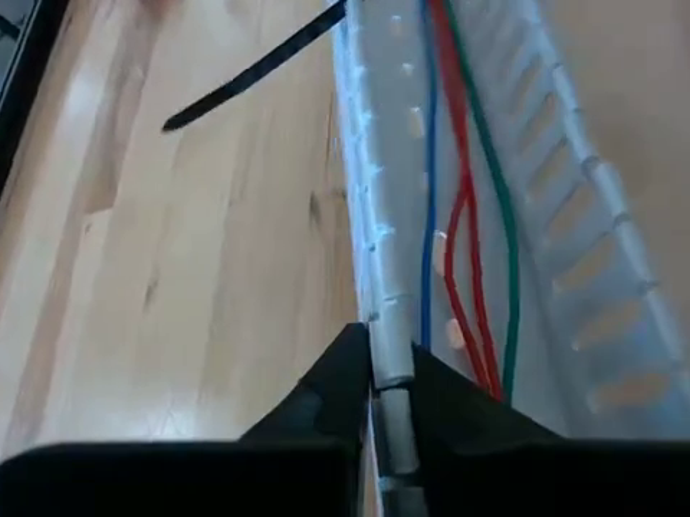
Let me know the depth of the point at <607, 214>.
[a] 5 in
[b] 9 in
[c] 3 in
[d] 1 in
[a] 5 in
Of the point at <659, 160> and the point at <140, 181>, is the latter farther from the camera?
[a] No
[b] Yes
[b] Yes
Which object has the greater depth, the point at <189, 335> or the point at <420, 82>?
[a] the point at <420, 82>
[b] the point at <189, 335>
[b] the point at <189, 335>
